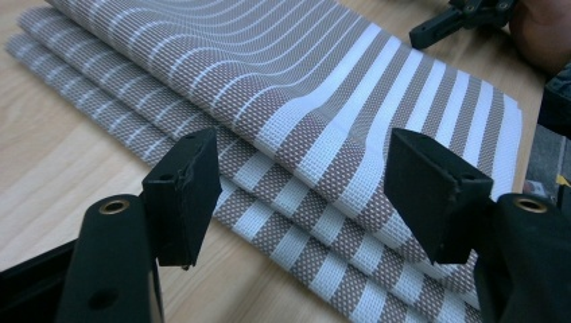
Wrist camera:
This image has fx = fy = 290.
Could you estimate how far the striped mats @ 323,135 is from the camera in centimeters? 13.8 centimetres.
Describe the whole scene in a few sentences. Several woven mats with brown and white stripes lie overlapping on a light wooden surface. Two black gripper fingers reach in from the lower left and right of the view. At the top right, another black mechanical part and some skin are partly visible near the edge of the surface.
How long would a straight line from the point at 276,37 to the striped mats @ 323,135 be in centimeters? 12.9 centimetres.
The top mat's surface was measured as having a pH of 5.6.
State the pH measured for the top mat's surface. The top mat's surface has a pH of 5.6.
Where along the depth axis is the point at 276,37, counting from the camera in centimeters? 23.0 centimetres.
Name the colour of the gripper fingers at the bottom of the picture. The gripper fingers are black.
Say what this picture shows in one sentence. It shows a black gripper over a layered pile of striped woven mats on a wooden surface.
